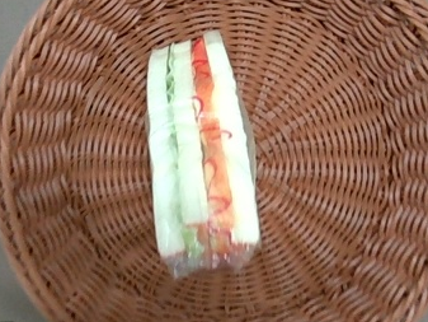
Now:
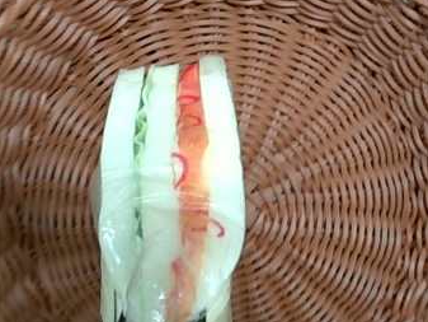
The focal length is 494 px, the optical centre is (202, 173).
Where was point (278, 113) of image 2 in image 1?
[266, 79]
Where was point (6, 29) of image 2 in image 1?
[49, 34]
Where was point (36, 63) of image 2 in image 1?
[72, 59]
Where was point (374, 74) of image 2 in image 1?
[342, 40]
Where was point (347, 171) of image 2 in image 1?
[327, 120]
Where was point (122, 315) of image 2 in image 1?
moved
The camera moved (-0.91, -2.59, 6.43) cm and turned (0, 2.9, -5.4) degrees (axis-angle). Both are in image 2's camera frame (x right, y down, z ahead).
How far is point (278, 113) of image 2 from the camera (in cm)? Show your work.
Same point in image 1: (266, 79)
Lens distortion: small
With the camera's turn undone = (266, 79) rotated by (0, -2.9, 5.4) degrees = (249, 85)
Shift in x = 249 - 278 = -29 px
Pixels from centre = 249 - 202 = 47 px
Depth = (focal length * move right - pixels from centre * move ahead) / shift = (494 * (-0.91) - 47 * 6.43) / (-29) = (-449.54 - 302.21) / (-29) = -751.75 / (-29) = 25.9 cm
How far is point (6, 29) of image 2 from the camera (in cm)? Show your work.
Same point in image 1: (49, 34)
Lens distortion: small
With the camera's turn undone = (49, 34) rotated by (0, -2.9, 5.4) degrees = (35, 17)
Shift in x = 35 - 6 = 29 px
Pixels from centre = 35 - 202 = -167 px
Depth = (focal length * move right - pixels from centre * move ahead) / shift = (494 * (-0.91) - (-167) * 6.43) / 29 = (-449.54 - (-1073.81)) / 29 = 624.27 / 29 = 21.5 cm
